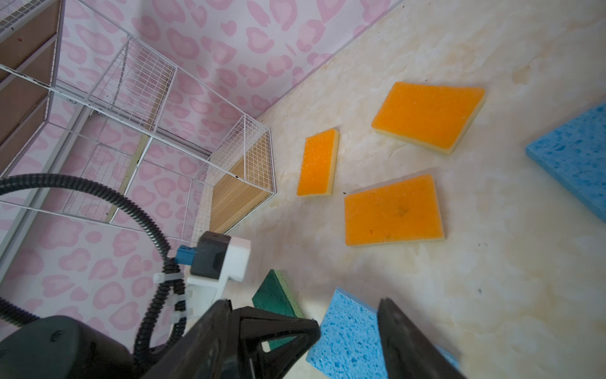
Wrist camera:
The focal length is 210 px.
**If a level laser beam moves downward across the image from its top, which of the close orange sponge at (316, 179) or the blue sponge at (346, 354) does it cross first?
A) the blue sponge B) the close orange sponge**
B) the close orange sponge

**To touch the blue sponge at (346, 354), would the camera have to travel farther than the green sponge at (272, 299) is from it?
A) no B) yes**
A) no

**If the true camera distance of the blue sponge at (346, 354) were mistakenly recorded as the distance of the close orange sponge at (316, 179), would the recorded value for the close orange sponge at (316, 179) be too high or too low?
A) too low B) too high**
A) too low

